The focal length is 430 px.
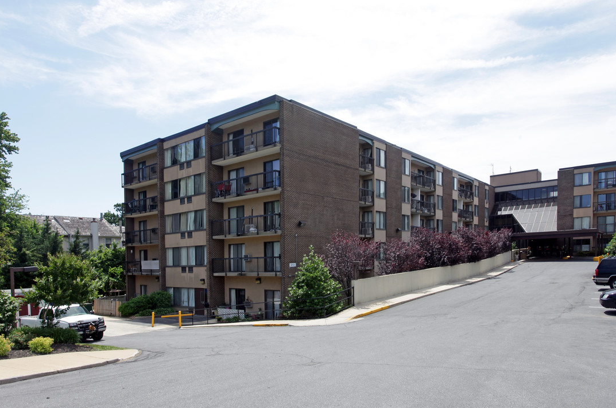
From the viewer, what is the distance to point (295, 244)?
26493mm

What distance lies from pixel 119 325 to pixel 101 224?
57057mm

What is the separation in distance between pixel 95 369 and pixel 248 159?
63.5 ft

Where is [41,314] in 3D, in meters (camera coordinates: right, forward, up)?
(-11.54, 18.43, -4.76)

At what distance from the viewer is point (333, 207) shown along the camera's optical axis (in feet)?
98.2

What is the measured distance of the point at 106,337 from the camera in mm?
22566

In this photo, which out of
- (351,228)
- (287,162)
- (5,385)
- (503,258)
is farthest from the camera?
(503,258)

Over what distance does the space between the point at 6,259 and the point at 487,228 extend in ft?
190

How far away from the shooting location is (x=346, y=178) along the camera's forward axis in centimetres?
3159

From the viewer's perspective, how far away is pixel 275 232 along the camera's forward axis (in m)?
26.3

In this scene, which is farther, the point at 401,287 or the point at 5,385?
the point at 401,287

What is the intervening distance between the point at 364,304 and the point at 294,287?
13.8ft

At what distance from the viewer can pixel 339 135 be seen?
102ft

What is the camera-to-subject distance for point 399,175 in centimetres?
3881

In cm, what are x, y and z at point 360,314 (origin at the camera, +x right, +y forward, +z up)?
(263, 2151, -558)

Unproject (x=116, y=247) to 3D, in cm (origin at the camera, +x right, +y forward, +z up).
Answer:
(-2080, 4643, -474)

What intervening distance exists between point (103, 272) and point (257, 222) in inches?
930

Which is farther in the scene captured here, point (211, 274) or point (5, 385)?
point (211, 274)

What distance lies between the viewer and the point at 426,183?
45.9 meters

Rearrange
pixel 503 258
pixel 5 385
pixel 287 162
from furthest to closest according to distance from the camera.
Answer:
1. pixel 503 258
2. pixel 287 162
3. pixel 5 385

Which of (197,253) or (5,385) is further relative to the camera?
(197,253)

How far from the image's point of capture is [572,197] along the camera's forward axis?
54784 mm

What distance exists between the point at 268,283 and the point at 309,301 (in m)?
5.75
